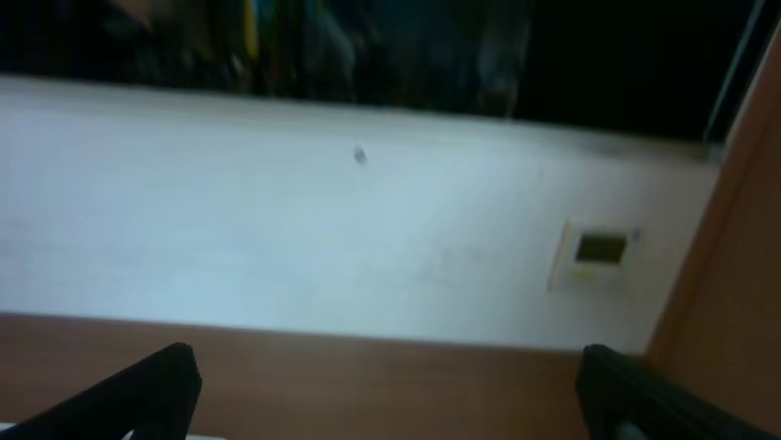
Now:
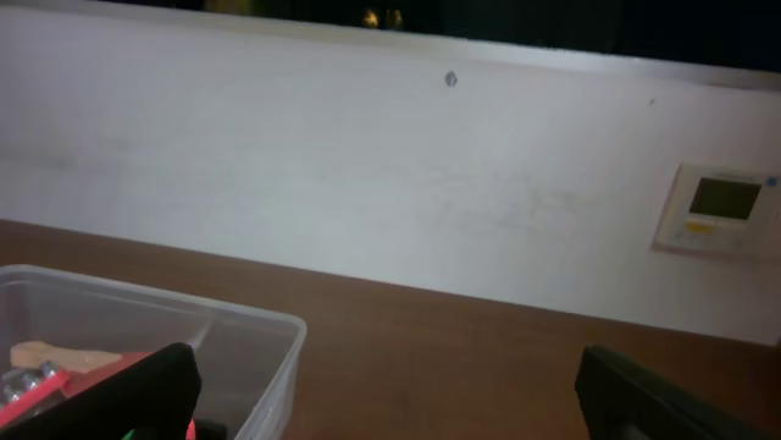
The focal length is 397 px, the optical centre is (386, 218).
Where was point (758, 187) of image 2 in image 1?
[625, 239]
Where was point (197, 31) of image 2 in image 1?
[93, 109]
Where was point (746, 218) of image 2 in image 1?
[618, 263]
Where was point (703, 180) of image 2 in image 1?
[583, 236]
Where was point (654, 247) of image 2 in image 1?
[549, 289]
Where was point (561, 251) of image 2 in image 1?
[472, 296]
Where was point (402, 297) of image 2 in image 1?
[331, 349]
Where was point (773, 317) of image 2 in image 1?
[640, 335]
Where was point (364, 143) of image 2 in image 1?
[283, 212]
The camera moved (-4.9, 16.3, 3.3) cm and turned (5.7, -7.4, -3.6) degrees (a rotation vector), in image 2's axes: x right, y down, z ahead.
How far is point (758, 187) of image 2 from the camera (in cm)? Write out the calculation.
In image 1: (625, 239)
Lens distortion: small
With the camera's turn undone = (625, 239) rotated by (-5.7, 7.4, 3.6) degrees = (702, 301)
Parallax in y = 301 - 187 = 114 px
Pixels from centre = 301 - 218 = 83 px
Depth = (focal length * move down - pixels from centre * move ahead) / parallax = (397 * 16.3 - 83 * 3.3) / 114 = (6471.1 - 273.9) / 114 = 6197.2 / 114 = 54.4 cm
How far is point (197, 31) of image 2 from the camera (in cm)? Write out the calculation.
In image 1: (93, 109)
Lens distortion: small
With the camera's turn undone = (93, 109) rotated by (-5.7, 7.4, 3.6) degrees = (176, 143)
Parallax in y = 143 - 31 = 112 px
Pixels from centre = 143 - 218 = -75 px
Depth = (focal length * move down - pixels from centre * move ahead) / parallax = (397 * 16.3 - (-75) * 3.3) / 112 = (6471.1 - (-247.5)) / 112 = 6718.6 / 112 = 60.0 cm
